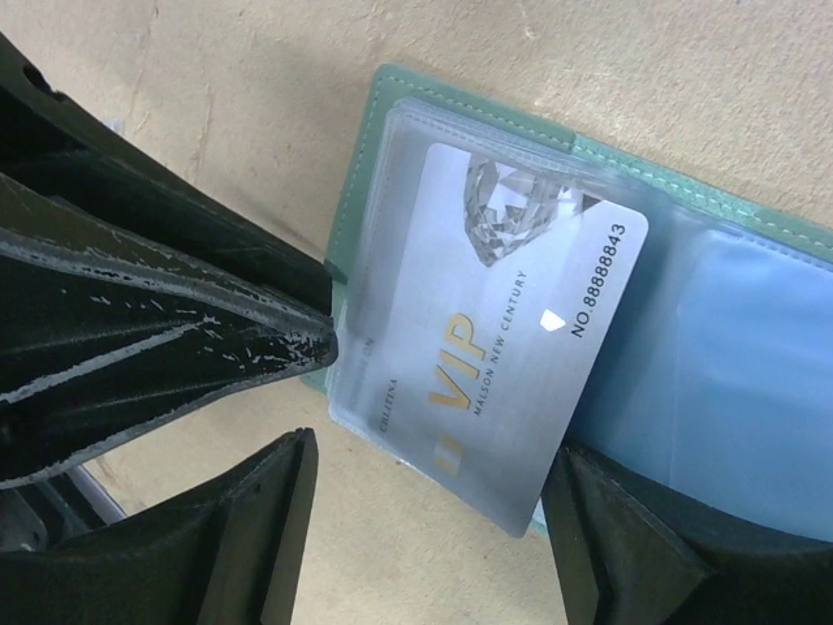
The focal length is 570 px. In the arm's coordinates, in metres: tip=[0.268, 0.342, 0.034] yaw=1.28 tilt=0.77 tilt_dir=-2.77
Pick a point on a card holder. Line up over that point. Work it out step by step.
Card holder: pixel (780, 393)
Where the gripper would land: (443, 446)
Offset right in the image ≈ 0.078 m
Offset up in the image ≈ 0.022 m
Image right, in the arm's axes = (cos(yaw), sin(yaw)) = (cos(1.28), sin(1.28)) = (0.287, 0.958)
Image up, in the arm's axes = (-sin(yaw), cos(yaw)) = (-0.958, 0.287)
Move = offset right * image right + offset up * image up = 0.078 * (0.287, 0.958) + 0.022 * (-0.958, 0.287) = (0.001, 0.081) m
Target = tip + move = (0.268, 0.342) + (0.001, 0.081) = (0.269, 0.423) m
Distance to move = sqrt(0.001^2 + 0.081^2) = 0.081 m
Lined up before the move (within 0.02 m)? 0.081 >= 0.02, so no
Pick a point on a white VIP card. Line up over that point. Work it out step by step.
White VIP card: pixel (473, 332)
Where the gripper would land: (443, 446)
Offset right in the image ≈ 0.010 m
Offset up in the image ≈ 0.033 m
Image right, in the arm's axes = (cos(yaw), sin(yaw)) = (cos(1.28), sin(1.28)) = (0.287, 0.958)
Image up, in the arm's axes = (-sin(yaw), cos(yaw)) = (-0.958, 0.287)
Move = offset right * image right + offset up * image up = 0.010 * (0.287, 0.958) + 0.033 * (-0.958, 0.287) = (-0.029, 0.019) m
Target = tip + move = (0.268, 0.342) + (-0.029, 0.019) = (0.239, 0.361) m
Distance to move = sqrt((-0.029)^2 + 0.019^2) = 0.035 m
Lined up before the move (within 0.02 m)? 0.035 >= 0.02, so no
